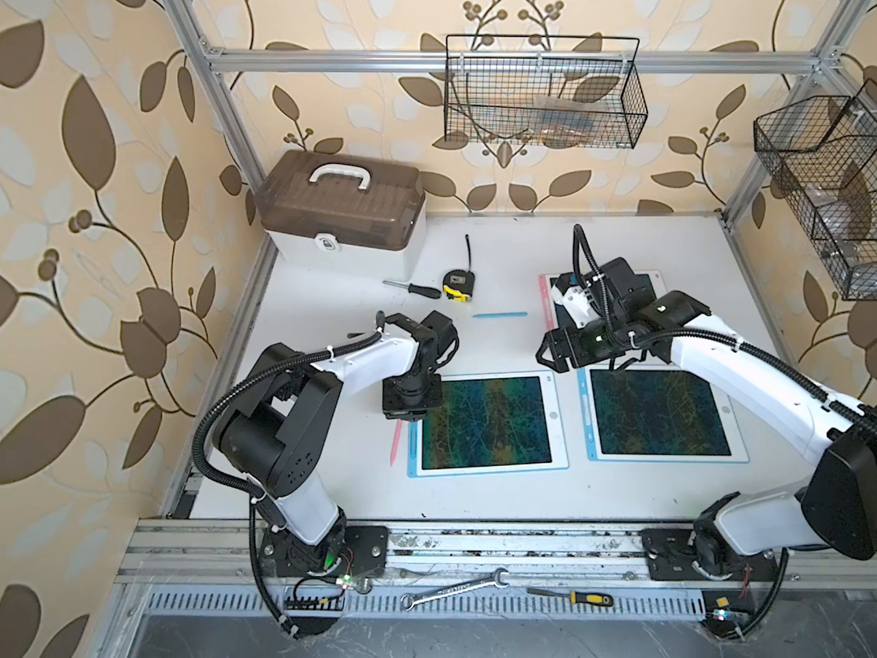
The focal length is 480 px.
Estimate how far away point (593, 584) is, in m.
0.735
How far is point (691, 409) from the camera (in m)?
0.904
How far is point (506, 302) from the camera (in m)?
1.069
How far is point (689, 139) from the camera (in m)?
1.088
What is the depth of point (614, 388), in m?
0.935
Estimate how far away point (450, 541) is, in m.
0.778
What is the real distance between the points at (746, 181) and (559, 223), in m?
0.459
